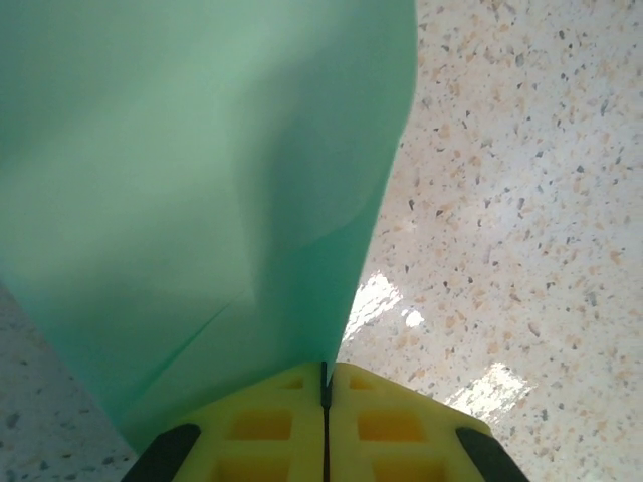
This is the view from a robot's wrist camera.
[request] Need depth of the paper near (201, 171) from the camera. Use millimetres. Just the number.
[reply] 85
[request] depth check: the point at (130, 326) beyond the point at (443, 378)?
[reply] no
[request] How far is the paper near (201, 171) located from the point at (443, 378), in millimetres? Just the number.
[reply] 86
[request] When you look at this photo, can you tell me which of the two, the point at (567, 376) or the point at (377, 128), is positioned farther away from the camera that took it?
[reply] point at (567, 376)
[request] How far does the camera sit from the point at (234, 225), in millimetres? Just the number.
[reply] 90
